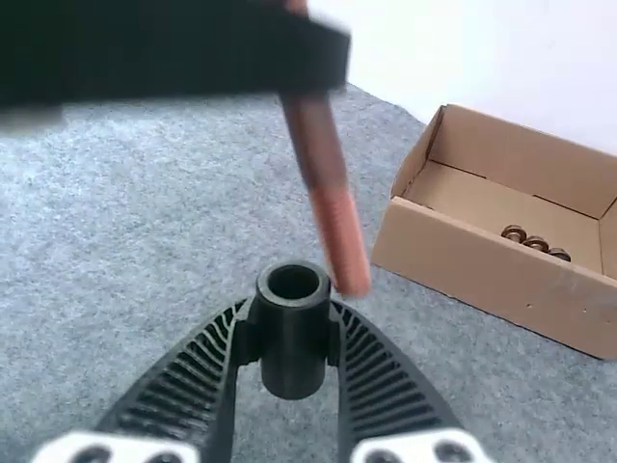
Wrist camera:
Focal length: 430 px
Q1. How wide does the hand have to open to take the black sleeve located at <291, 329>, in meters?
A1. ~0.024 m

